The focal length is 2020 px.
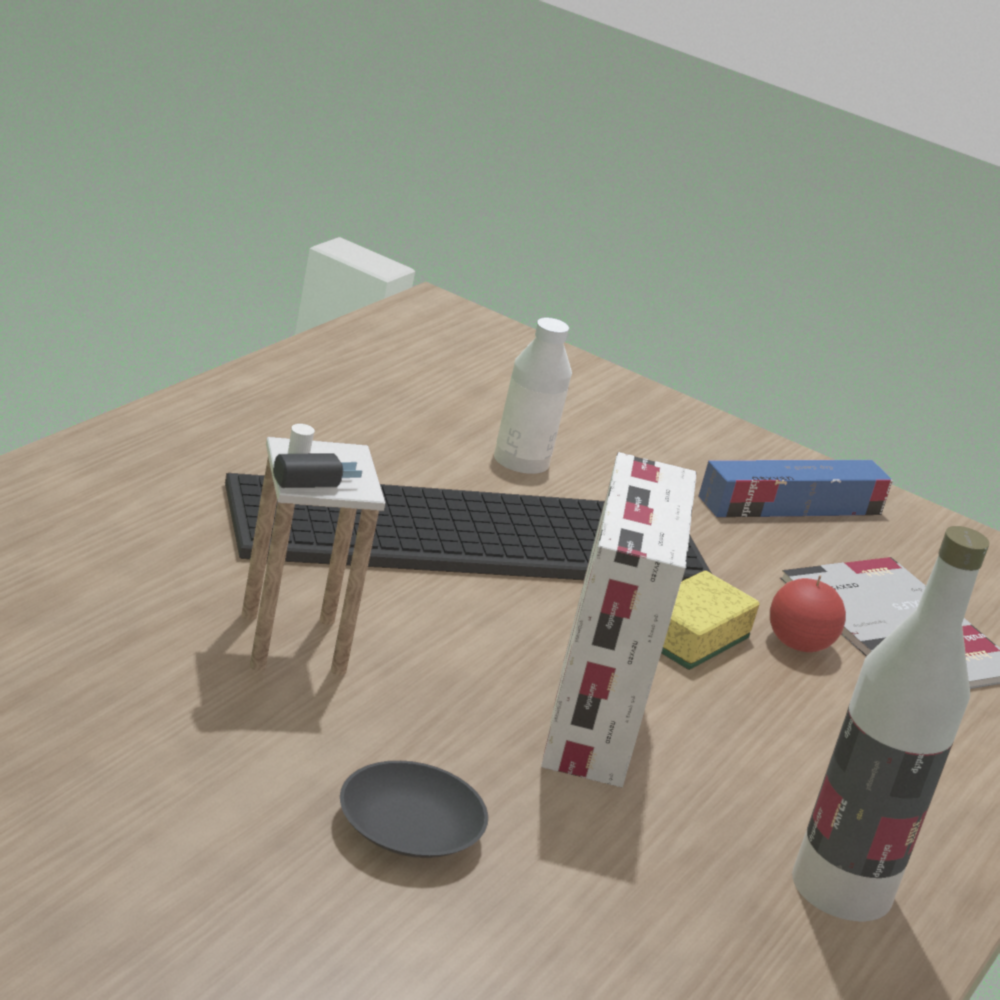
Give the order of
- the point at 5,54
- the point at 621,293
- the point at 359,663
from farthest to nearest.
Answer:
the point at 5,54 > the point at 621,293 > the point at 359,663

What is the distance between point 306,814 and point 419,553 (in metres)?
0.379

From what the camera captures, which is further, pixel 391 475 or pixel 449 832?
pixel 391 475

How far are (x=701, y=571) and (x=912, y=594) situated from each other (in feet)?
0.694

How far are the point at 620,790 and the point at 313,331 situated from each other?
797 mm

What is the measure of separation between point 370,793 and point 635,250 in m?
3.469

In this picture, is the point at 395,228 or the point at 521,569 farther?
the point at 395,228

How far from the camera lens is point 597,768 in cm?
153.6

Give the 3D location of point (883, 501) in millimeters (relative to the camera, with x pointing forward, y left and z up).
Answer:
(2040, -387, -2)

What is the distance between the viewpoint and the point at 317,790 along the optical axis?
1462 millimetres

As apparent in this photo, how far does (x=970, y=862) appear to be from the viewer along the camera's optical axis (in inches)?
60.97

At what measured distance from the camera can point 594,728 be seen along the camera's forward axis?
1.521 m

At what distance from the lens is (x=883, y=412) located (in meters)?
4.252

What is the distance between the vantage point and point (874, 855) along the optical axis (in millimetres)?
1427

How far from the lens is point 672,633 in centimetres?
171.1

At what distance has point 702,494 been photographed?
199.4 centimetres

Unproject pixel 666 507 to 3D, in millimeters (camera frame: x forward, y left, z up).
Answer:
(1526, -126, -6)

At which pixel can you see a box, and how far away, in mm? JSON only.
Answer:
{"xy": [794, 488], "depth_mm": 1988}
